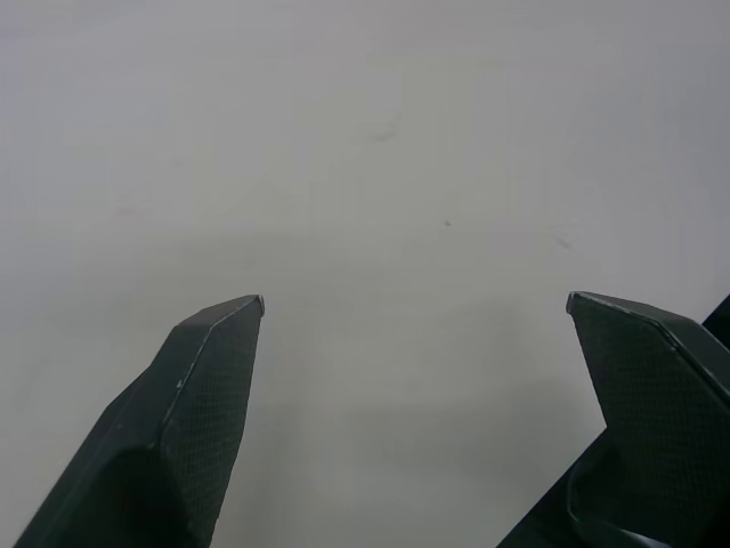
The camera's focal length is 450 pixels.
Q: 100 millimeters: is the spot at (651, 421) farther than that from the camera?
A: Nope
Q: Pick the nearer of the spot at (488, 513) and the spot at (646, 359).
A: spot at (646, 359)
Q: If I'm looking through this camera, how far away is the spot at (195, 344), in millimeters? Number only.
A: 69
Q: Could you tell me how far apart the spot at (222, 332) and the spot at (192, 418) really are, in millimeters? Number only.
A: 17
Q: Please tell me the depth of the spot at (175, 414) as seen from the camera. (in millimeters) Number only.
A: 59
